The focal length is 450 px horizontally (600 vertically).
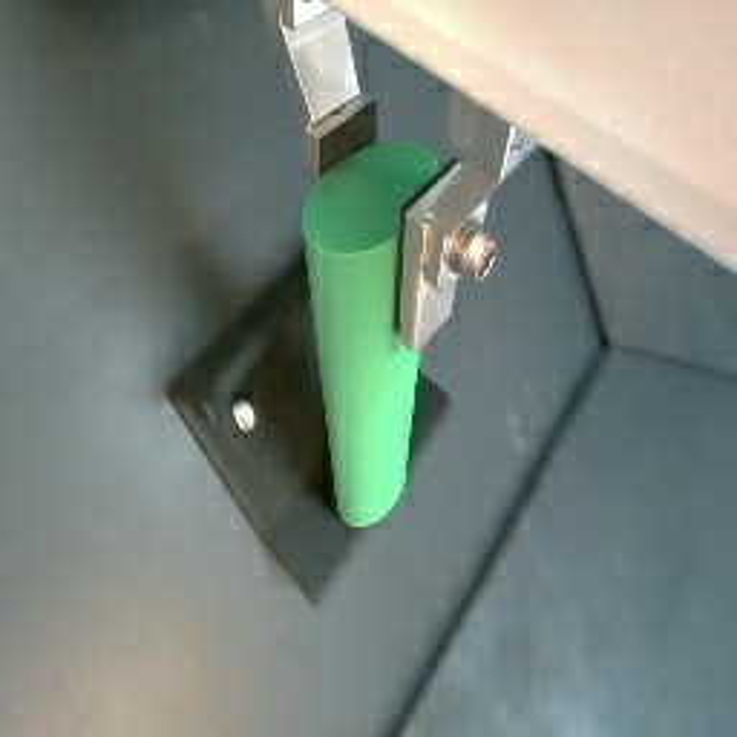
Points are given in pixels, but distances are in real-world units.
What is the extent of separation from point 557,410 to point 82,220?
0.367 meters

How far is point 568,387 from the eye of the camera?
0.405 m

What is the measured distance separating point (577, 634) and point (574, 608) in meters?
0.013

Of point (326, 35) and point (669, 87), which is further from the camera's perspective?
point (326, 35)

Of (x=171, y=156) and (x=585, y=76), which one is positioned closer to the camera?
(x=585, y=76)

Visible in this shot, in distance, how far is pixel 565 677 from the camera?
1.015ft

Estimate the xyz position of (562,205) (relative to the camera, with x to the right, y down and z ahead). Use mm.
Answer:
(179, -107, 394)

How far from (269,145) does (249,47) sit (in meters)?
0.039

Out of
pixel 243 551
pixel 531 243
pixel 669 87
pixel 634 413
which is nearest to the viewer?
pixel 669 87

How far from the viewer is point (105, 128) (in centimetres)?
20.1

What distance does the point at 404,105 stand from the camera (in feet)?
0.968

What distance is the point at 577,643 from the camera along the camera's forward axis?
0.318m

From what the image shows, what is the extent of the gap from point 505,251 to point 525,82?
0.976ft

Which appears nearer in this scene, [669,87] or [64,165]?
[669,87]

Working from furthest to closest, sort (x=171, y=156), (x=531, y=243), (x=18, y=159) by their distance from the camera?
(x=531, y=243)
(x=171, y=156)
(x=18, y=159)

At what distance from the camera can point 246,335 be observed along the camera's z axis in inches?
9.13

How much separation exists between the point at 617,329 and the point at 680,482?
0.112 metres

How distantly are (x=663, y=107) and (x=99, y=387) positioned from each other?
216mm

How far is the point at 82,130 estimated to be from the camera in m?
0.196

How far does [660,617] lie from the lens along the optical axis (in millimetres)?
328

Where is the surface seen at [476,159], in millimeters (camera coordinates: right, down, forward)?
(29, -39, 112)

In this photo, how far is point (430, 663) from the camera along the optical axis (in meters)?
0.317

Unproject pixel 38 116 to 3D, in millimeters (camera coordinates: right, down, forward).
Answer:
(-136, -80, 188)
